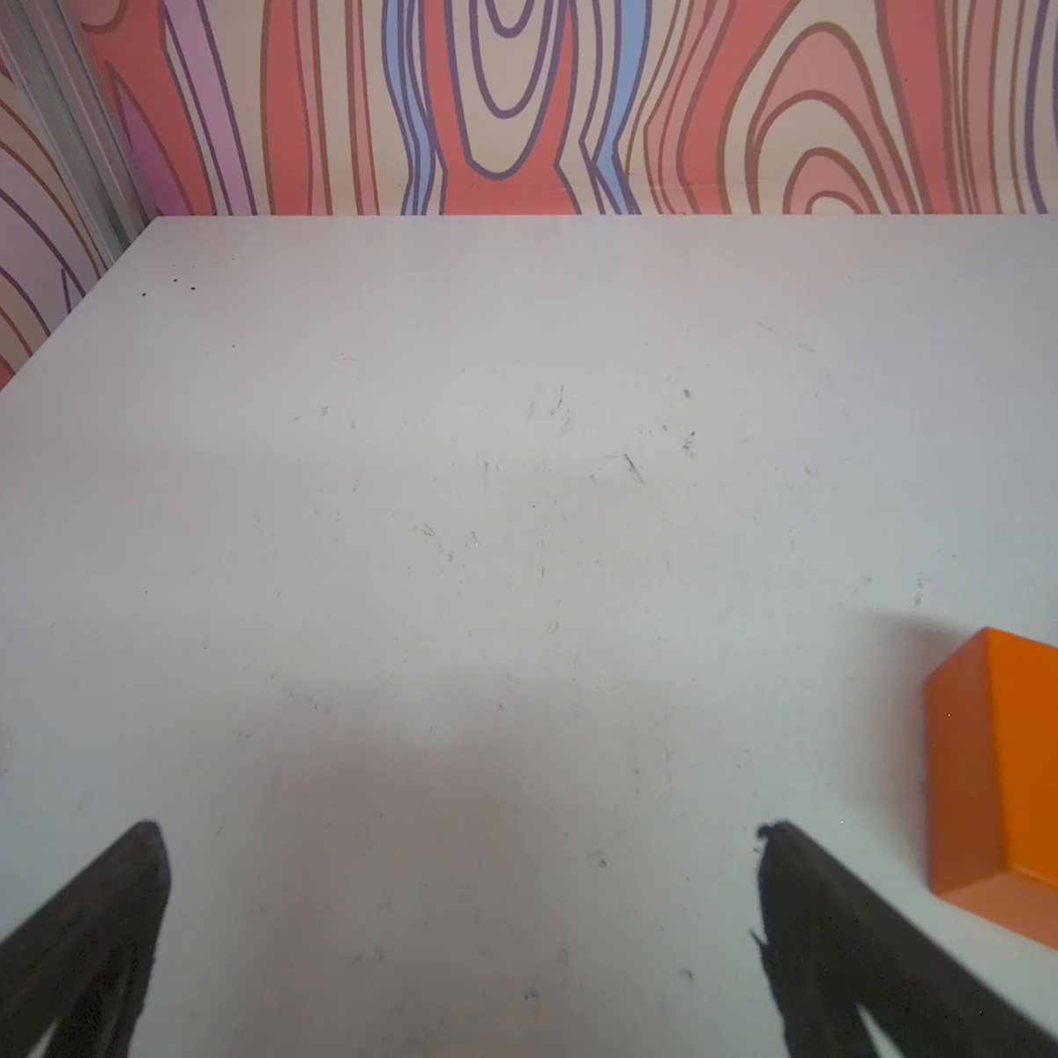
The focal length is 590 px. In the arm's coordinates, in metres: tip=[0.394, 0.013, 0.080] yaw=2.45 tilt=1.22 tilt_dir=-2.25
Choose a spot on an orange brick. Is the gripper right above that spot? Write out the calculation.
Orange brick: at (1046, 788)
Spot straight below the gripper: (464, 943)
Error right in the picture ≈ 0.131 m
Error up in the picture ≈ 0.020 m
Picture right, in the arm's axes = (cos(yaw), sin(yaw)) = (cos(2.45), sin(2.45)) = (-0.770, 0.638)
Picture up, in the arm's axes = (-sin(yaw), cos(yaw)) = (-0.638, -0.770)
Move = error right * picture right + error up * picture up = 0.131 * (-0.770, 0.638) + 0.020 * (-0.638, -0.770) = (-0.114, 0.068) m
New position = tip + move = (0.394, 0.013) + (-0.114, 0.068) = (0.280, 0.081) m
Length of the move = sqrt((-0.114)^2 + 0.068^2) = 0.133 m
Lined up (within 0.02 m)? 0.133 >= 0.02, so no
